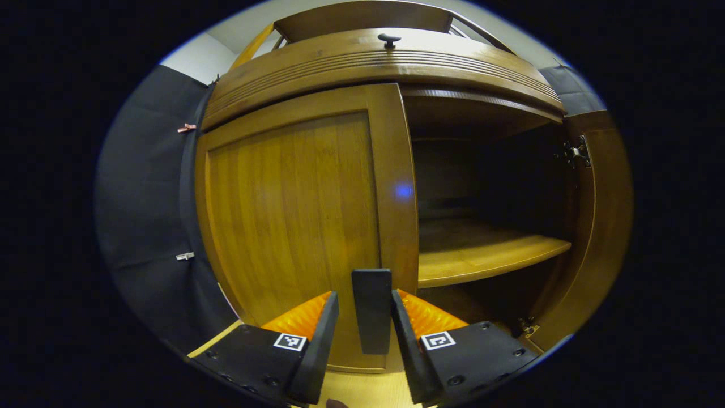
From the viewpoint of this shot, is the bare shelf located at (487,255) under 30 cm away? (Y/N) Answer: Y.
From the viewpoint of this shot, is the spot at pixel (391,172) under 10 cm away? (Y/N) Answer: N.
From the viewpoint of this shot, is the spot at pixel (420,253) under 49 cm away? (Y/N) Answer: Y.
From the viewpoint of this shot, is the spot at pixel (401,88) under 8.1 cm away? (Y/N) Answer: N.
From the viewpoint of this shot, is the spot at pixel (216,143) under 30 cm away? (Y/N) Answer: Y.
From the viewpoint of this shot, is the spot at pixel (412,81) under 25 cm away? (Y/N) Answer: Y.
